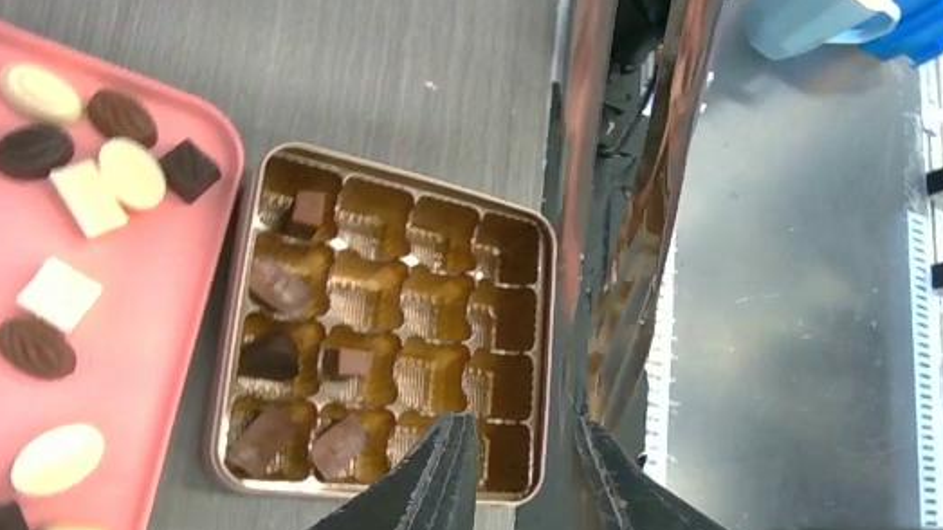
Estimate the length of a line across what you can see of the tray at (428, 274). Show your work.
Actual size ≈ 18.9 cm
Edges: (225, 316), (551, 333)
Size in pixels = √((551 − 225)² + (333 − 316)²) = 326 px
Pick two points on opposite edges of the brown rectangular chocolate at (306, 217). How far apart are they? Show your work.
Actual size ≈ 2.7 cm
Edges: (300, 238), (315, 192)
Size in pixels = √((315 − 300)² + (238 − 192)²) = 48 px
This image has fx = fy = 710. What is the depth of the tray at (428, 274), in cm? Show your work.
Depth = focal length × actual size ÷ size in pixels = 710 × 18.9 ÷ 326 = 41.2 cm
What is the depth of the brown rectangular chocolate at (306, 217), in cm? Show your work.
Depth = focal length × actual size ÷ size in pixels = 710 × 2.7 ÷ 48 = 39.9 cm
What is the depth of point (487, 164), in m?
0.506
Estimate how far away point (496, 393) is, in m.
0.453
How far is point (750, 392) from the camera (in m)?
0.609
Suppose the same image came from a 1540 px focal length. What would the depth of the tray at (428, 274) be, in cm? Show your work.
Depth = focal length × actual size ÷ size in pixels = 1540 × 18.9 ÷ 326 = 89.3 cm
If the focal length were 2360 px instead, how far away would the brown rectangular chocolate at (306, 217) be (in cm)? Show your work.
Depth = focal length × actual size ÷ size in pixels = 2360 × 2.7 ÷ 48 = 132.8 cm
